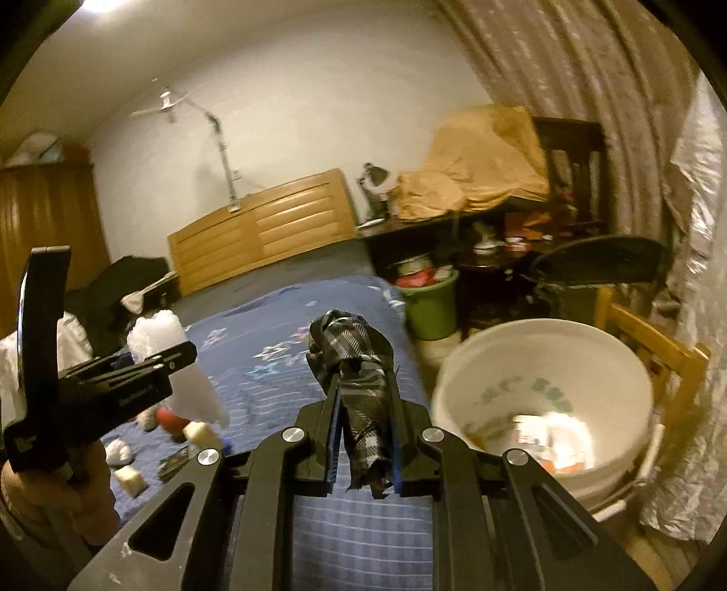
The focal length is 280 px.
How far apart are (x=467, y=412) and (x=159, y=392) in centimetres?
37.0

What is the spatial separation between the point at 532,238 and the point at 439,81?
59.22 inches

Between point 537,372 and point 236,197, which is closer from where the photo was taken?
point 537,372

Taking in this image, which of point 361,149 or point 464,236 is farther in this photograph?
point 361,149

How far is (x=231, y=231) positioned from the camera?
188.0cm

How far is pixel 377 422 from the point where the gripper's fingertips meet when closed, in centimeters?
3.3

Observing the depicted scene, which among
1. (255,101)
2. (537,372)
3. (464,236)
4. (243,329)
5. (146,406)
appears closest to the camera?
(146,406)

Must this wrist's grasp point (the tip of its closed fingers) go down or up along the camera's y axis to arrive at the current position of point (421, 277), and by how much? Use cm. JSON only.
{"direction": "up", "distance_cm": 19.6}

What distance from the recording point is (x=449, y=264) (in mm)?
1400

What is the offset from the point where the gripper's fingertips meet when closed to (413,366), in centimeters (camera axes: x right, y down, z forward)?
(7.7, 5.1, 29.6)

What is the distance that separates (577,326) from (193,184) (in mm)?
2430

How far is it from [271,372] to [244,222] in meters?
1.751

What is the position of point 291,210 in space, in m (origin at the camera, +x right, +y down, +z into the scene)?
(-0.516, -0.712, 1.863)

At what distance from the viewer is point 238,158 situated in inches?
68.44

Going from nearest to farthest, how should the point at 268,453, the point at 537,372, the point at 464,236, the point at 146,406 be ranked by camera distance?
the point at 268,453 → the point at 146,406 → the point at 537,372 → the point at 464,236

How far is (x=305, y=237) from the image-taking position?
191.1cm

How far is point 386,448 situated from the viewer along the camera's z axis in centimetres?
8.9

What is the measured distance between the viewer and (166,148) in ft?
5.287

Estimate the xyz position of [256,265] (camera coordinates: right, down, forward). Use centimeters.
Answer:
(-79.0, -32.7, 194.6)

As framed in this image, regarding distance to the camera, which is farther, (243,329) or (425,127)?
(425,127)

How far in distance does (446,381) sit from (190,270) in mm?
2250

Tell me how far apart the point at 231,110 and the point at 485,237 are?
6.740 ft

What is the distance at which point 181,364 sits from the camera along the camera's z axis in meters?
0.171

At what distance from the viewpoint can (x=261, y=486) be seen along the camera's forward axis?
0.181ft

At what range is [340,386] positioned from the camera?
0.364 ft

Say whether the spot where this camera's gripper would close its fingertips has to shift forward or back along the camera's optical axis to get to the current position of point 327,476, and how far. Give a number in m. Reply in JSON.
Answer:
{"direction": "back", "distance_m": 0.064}

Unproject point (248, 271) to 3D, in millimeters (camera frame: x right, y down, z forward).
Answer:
(-851, -286, 1925)
